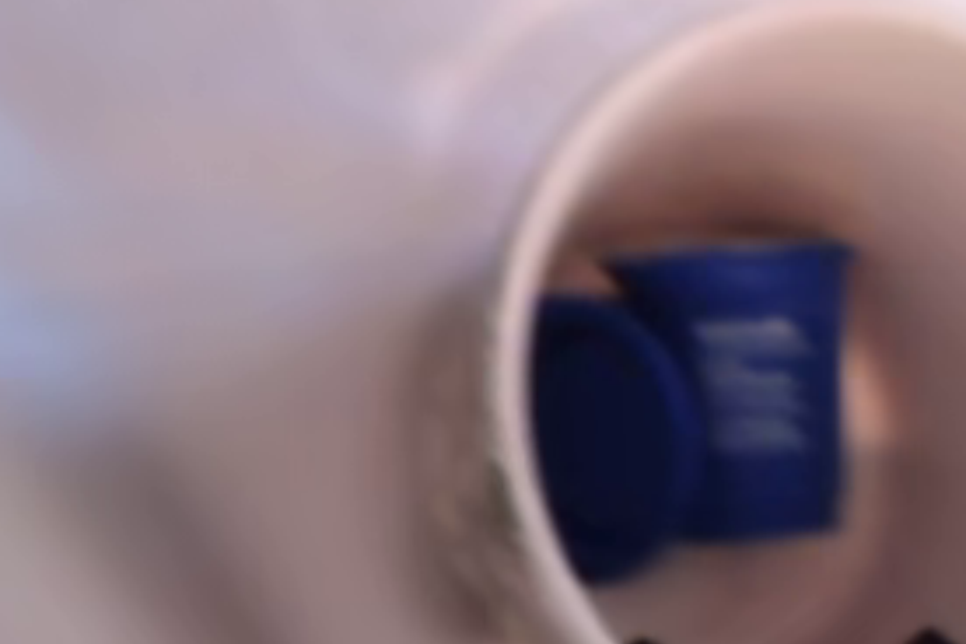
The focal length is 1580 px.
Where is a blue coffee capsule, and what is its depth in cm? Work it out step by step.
Pixel: (750, 320)
Endpoints: (729, 246), (729, 540)
Size in the image = 540 - 246 = 294 px
Actual size ≈ 4.8 cm
Distance from the camera = focal length * actual size / size in the image = 1580 * 4.8 / 294 = 25.8 cm
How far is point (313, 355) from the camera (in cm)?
25.3
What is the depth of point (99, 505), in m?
0.24
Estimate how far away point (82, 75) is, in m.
0.25
